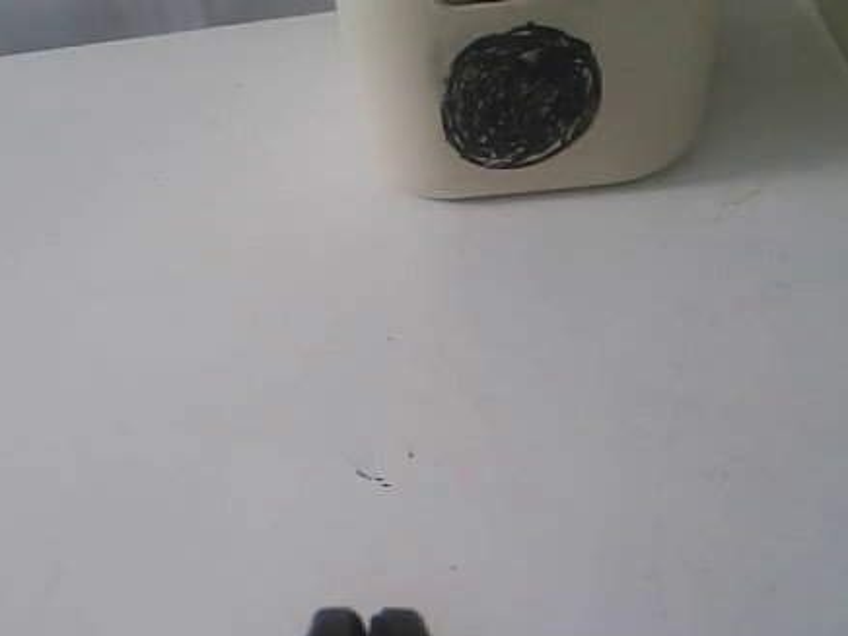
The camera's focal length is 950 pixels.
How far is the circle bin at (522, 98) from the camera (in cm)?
39.7
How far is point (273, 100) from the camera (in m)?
0.569
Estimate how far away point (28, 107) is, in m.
0.620
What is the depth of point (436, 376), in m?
0.358
